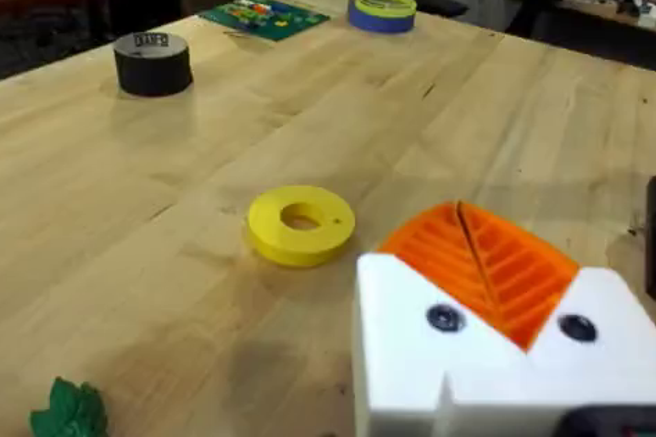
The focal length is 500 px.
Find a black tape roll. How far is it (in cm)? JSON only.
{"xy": [151, 54], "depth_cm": 58.8}
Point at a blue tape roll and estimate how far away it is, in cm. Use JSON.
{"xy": [370, 22], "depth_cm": 86.4}
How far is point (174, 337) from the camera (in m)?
0.333
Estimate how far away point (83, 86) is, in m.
0.604
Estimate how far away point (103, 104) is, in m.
0.571
